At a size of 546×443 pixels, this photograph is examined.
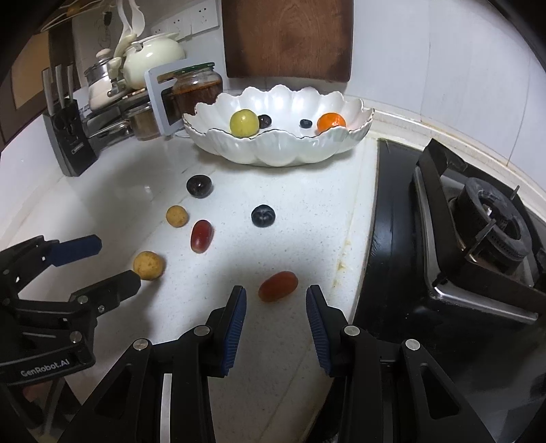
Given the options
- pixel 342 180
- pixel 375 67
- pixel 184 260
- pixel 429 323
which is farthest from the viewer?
pixel 375 67

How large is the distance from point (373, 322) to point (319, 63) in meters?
0.400

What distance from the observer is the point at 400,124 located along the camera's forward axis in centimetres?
31.7

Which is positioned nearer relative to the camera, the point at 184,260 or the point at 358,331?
the point at 358,331

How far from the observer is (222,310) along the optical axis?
0.310 ft

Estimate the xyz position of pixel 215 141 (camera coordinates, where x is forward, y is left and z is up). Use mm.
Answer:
(205, 65, 99)

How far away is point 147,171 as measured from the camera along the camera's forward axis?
29.2 centimetres

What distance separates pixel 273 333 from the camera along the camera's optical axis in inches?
5.15

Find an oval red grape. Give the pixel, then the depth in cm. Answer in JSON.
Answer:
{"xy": [277, 285], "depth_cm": 14.1}

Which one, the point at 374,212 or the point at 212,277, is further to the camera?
the point at 374,212

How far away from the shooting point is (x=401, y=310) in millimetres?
128

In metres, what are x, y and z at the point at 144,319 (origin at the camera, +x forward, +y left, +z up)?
(0.137, 0.107, -0.069)

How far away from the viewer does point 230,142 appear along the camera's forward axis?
0.196 m

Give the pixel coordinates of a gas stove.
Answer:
[477, 232]

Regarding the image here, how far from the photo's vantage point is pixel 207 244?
6.94 inches

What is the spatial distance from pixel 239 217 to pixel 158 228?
0.299ft

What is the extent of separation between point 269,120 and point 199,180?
0.621 feet

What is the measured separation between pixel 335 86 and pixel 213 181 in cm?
31.1

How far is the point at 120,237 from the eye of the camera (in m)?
0.198
